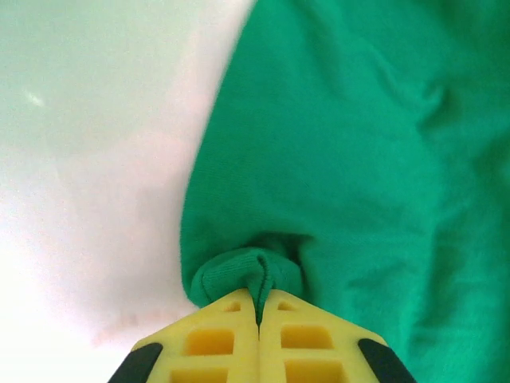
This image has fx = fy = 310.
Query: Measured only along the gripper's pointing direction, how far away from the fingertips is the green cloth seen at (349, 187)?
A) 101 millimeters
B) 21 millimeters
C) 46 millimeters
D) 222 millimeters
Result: C) 46 millimeters
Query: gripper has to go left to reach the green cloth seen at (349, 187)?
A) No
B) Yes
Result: A) No
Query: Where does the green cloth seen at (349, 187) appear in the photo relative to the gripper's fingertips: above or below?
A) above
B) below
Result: A) above
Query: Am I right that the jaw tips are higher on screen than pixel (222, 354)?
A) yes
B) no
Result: A) yes
